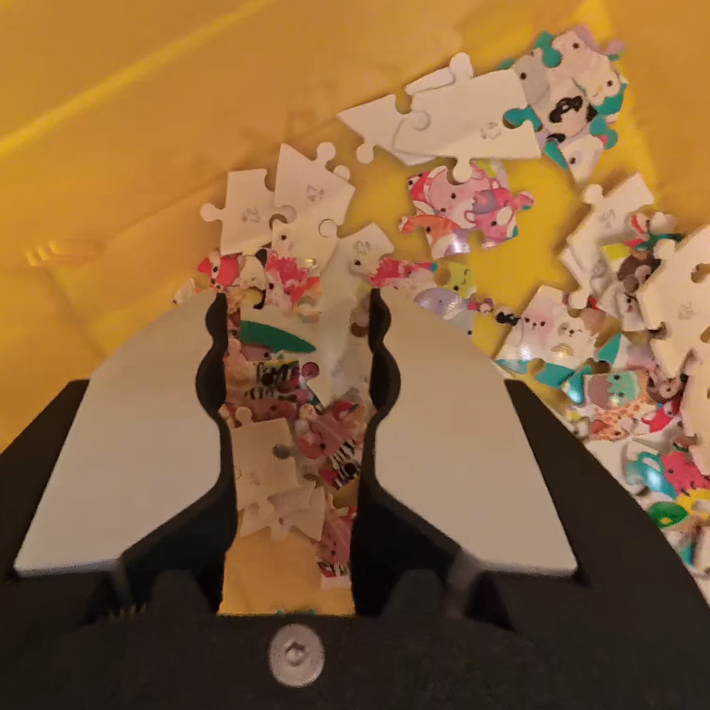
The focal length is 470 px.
Operator: So which is further, point (321, 75) or the yellow plastic bin seen at (107, 42)?
A. point (321, 75) B. the yellow plastic bin seen at (107, 42)
Robot: A
Operator: Which has the lower depth value, point (613, 384) or point (586, 543)?
A. point (586, 543) B. point (613, 384)
Robot: A
Operator: How much larger is the depth of point (247, 132) than that of point (377, 469)?
A. 7.5 cm B. 3.5 cm
Robot: B
